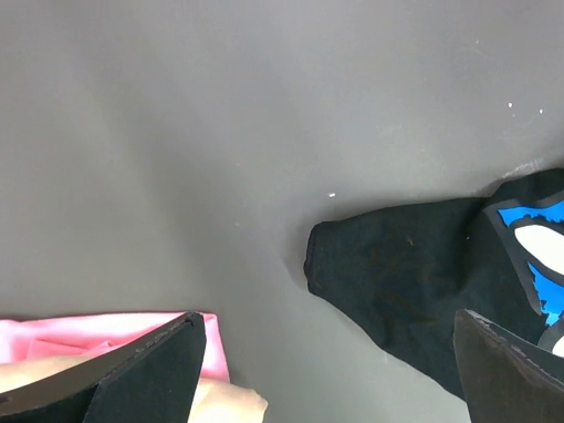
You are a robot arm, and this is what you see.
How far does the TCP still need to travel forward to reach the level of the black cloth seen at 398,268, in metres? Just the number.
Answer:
0.091
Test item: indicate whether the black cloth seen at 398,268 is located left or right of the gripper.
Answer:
right
